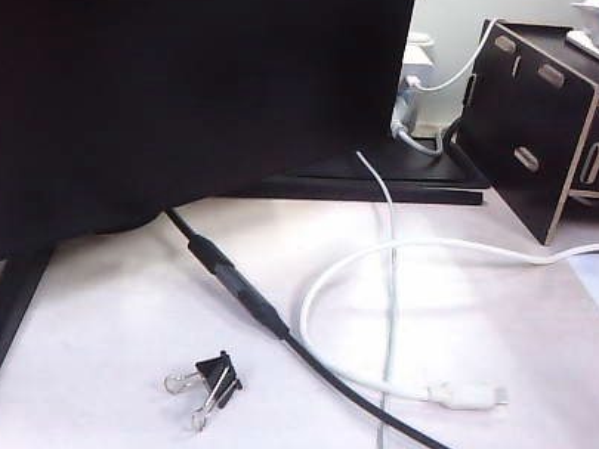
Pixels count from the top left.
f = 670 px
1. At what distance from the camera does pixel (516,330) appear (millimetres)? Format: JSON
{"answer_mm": 412}
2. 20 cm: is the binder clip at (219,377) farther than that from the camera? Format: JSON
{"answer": true}
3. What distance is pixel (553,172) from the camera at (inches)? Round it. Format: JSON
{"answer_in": 20}
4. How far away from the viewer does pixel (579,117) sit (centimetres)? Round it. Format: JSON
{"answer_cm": 47}
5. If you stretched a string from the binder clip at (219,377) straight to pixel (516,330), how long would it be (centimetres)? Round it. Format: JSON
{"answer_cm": 19}
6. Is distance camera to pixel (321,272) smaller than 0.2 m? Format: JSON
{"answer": false}
